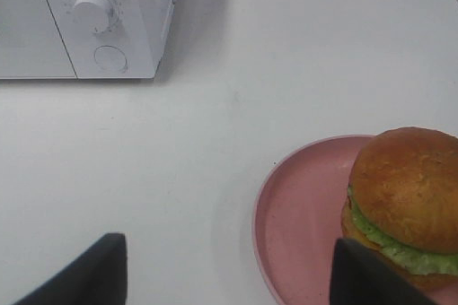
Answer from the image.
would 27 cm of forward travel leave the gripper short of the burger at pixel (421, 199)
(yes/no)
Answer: no
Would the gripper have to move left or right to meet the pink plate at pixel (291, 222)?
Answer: right
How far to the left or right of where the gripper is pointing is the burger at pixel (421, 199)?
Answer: 13.2 cm to the right
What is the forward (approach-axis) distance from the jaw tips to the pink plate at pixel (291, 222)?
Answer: about 25.0 cm
